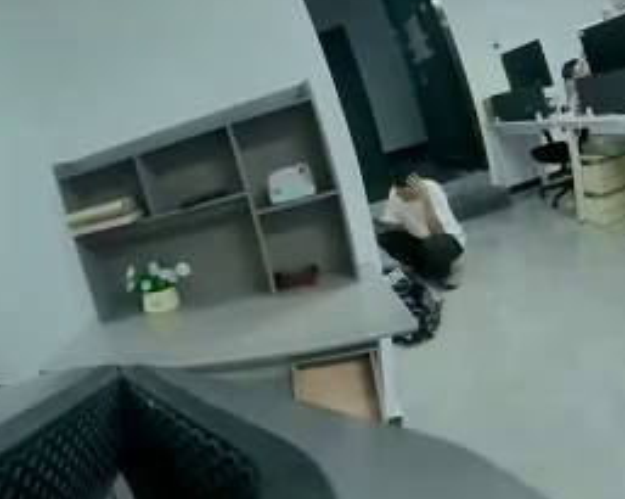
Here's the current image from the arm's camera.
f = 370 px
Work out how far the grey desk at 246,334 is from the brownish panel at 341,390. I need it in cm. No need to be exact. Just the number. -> 26
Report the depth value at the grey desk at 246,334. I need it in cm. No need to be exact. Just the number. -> 95
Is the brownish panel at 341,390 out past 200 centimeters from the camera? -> No
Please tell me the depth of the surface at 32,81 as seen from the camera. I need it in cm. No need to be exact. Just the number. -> 95
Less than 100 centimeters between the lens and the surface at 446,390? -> No
